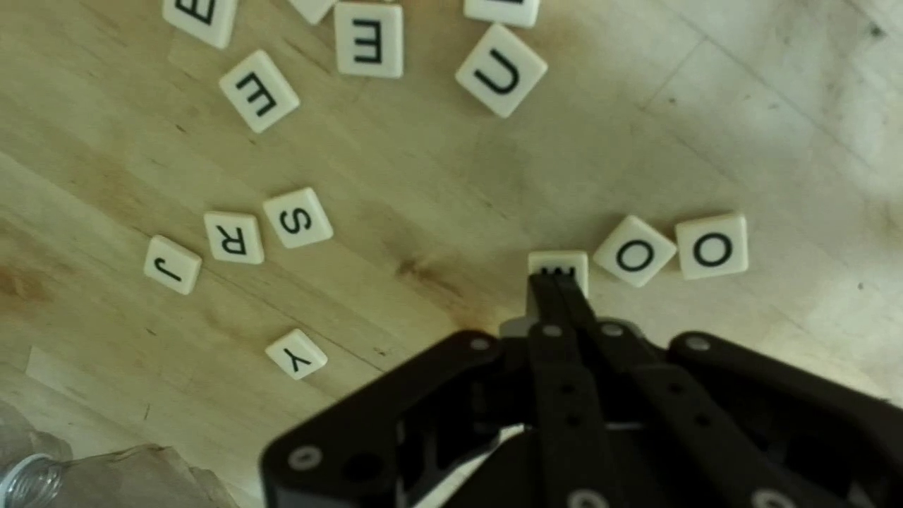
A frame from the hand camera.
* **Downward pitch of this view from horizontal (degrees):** 59 degrees
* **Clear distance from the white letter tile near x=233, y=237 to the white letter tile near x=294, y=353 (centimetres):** 3cm
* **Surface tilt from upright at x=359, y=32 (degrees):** 88 degrees
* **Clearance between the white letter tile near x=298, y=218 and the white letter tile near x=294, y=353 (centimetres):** 4cm
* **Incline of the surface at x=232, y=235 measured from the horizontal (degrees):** 0 degrees
